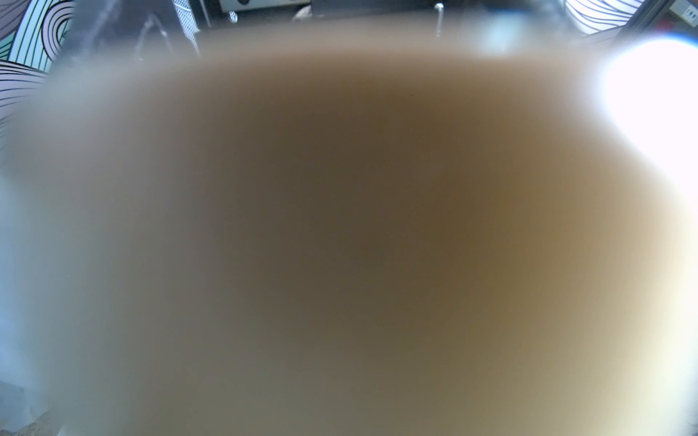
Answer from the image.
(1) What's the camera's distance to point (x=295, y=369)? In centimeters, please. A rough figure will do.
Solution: Its depth is about 4 centimeters.
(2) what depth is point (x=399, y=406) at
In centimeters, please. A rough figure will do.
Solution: Maybe 4 centimeters.
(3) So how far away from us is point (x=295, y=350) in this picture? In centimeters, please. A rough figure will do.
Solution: That's 4 centimeters.
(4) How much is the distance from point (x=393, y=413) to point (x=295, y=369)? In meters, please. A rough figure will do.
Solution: About 0.02 meters.
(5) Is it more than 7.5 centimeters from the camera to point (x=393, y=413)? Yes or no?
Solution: No
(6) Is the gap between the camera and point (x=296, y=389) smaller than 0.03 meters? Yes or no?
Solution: No
